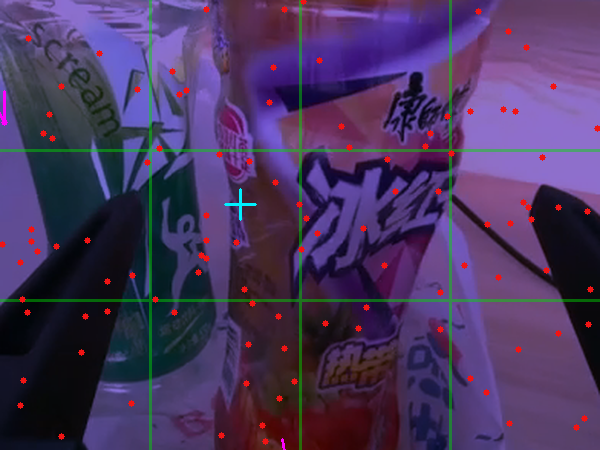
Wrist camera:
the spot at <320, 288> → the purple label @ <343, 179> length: 29 mm
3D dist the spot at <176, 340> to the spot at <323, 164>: 124 mm
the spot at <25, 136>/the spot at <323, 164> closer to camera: the spot at <323, 164>
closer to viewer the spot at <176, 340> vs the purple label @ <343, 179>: the purple label @ <343, 179>
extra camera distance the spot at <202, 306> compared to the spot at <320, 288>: 88 mm
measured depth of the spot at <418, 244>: 125 mm
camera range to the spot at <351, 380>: 136 mm
